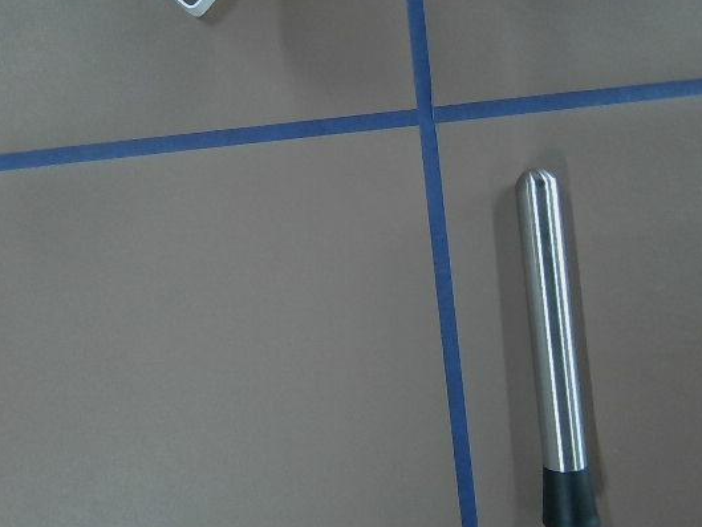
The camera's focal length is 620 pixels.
Prompt: Could you estimate how far the point at (689,422) is from the camera?
Response: approximately 366 mm

Prompt: I want to know how far the steel muddler at (558,357) is from the camera.
Response: approximately 364 mm

Prompt: Judging from the image, how far is the point at (304,214) from the point at (536,101)?
Response: approximately 153 mm

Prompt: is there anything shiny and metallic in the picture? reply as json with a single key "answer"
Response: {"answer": "yes"}

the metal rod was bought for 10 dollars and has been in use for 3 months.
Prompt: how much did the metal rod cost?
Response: it cost 10 dollars.

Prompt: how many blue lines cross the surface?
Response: two blue lines

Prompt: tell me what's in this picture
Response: a shiny metal rod with a black end lies on a grey surface marked with crossing blue lines, and a bit of a white object pokes in at the top left.

